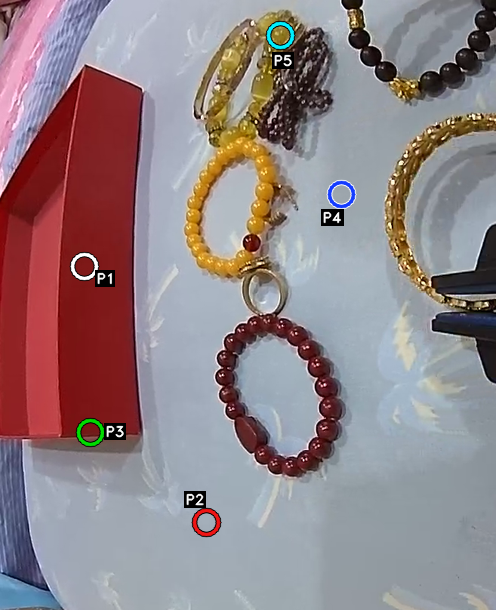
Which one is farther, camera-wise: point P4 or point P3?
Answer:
point P3
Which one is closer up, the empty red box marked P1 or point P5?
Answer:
point P5
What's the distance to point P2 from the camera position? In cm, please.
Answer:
20.3 centimetres
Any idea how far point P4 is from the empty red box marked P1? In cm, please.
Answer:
14.9 centimetres
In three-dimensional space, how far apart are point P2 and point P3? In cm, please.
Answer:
7.3 centimetres
